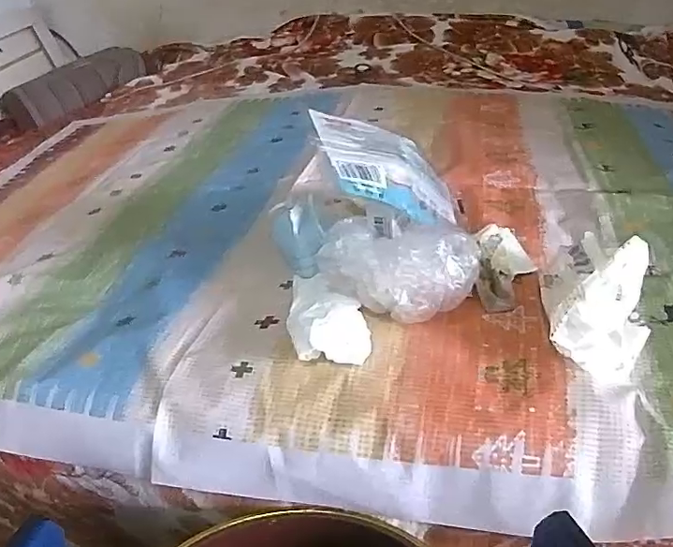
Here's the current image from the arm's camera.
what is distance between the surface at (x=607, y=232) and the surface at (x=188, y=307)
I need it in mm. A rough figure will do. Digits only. 421
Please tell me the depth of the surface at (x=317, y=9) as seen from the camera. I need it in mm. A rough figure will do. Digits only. 1374
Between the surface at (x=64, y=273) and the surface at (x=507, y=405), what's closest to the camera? surface at (x=507, y=405)
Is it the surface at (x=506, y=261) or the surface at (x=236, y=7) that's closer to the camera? surface at (x=506, y=261)
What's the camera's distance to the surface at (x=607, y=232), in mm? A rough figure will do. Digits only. 550
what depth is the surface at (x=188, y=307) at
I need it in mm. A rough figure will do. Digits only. 502
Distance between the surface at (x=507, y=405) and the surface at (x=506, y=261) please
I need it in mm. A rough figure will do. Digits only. 169
